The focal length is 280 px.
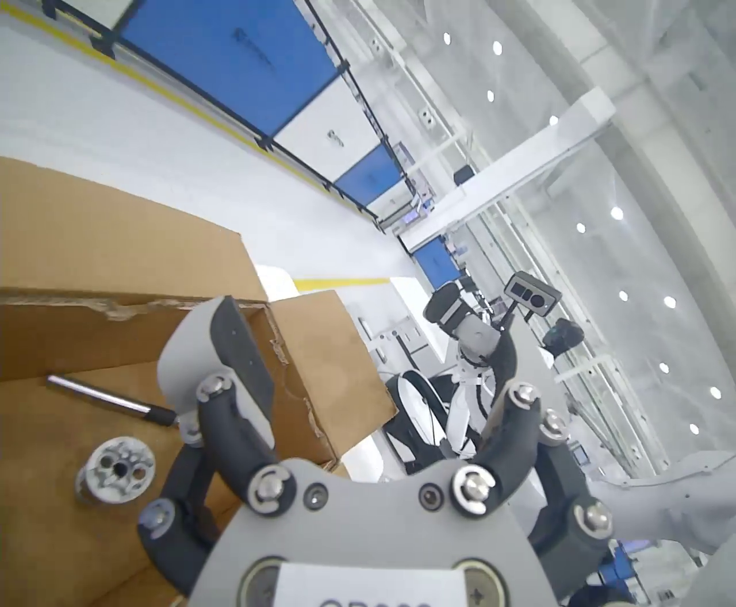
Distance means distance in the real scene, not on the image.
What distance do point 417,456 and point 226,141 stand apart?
2.872 meters

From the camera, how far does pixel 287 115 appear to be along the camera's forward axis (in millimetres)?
2675

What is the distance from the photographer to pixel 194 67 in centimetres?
185.8

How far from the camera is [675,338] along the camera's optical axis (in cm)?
637.9

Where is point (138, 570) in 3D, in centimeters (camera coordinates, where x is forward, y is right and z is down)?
(24.6, -23.8, 26.8)

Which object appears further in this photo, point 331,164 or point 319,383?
point 331,164

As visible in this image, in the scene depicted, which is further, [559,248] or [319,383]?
[559,248]

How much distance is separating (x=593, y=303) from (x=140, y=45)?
9.227 m

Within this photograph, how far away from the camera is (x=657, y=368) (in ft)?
21.658

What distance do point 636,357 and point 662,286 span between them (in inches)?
75.74

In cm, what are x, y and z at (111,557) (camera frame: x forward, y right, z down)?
(23.4, -25.5, 24.5)

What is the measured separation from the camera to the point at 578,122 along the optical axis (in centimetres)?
552.2

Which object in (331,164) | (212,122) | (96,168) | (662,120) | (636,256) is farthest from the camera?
(636,256)

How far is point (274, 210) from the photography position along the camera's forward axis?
2.386m

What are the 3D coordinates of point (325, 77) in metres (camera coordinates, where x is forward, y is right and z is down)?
(2.498, -0.470, -2.132)

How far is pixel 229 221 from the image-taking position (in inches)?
68.57

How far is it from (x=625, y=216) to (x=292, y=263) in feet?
26.933

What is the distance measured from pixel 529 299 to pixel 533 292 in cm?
1.1

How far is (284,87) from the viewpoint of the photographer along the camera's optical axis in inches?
93.53

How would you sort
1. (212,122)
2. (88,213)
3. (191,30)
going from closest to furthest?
1. (88,213)
2. (191,30)
3. (212,122)

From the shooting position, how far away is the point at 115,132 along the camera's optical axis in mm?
1270

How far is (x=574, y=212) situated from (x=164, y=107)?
8393 millimetres
